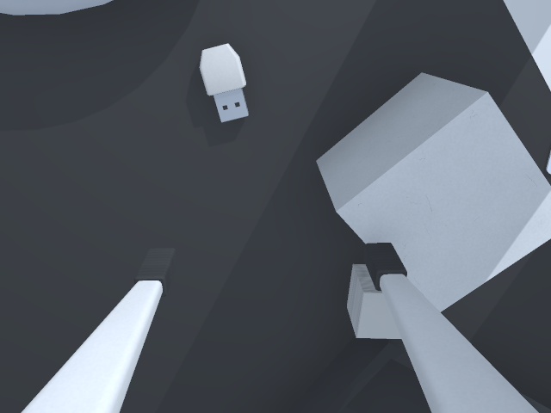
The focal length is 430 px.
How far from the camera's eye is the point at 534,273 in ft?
0.733

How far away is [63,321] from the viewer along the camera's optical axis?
22.7 cm

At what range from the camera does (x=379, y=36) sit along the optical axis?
0.177 meters

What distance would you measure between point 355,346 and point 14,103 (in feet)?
0.654

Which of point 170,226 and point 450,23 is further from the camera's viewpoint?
point 170,226

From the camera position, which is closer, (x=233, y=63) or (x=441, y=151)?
(x=441, y=151)

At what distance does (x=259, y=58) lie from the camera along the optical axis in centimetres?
17.9

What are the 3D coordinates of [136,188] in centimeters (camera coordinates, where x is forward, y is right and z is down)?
(19.9, -6.4, -0.9)

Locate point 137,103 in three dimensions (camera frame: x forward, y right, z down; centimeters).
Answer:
(18.5, -5.9, -4.4)

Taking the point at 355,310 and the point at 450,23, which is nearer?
the point at 450,23

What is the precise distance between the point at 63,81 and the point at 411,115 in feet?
0.464

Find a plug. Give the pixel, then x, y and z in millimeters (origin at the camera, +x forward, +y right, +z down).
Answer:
[225,81], at (175, -20, -51)

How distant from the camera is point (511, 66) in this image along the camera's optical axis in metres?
0.183

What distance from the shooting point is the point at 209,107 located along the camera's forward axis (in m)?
0.186

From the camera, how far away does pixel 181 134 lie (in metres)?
0.190

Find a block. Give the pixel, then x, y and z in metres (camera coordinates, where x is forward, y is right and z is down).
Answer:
[441, 187], at (0.141, 0.054, -0.006)

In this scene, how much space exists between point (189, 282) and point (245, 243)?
0.120 ft

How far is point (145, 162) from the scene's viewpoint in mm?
195

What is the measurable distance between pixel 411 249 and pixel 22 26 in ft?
0.567
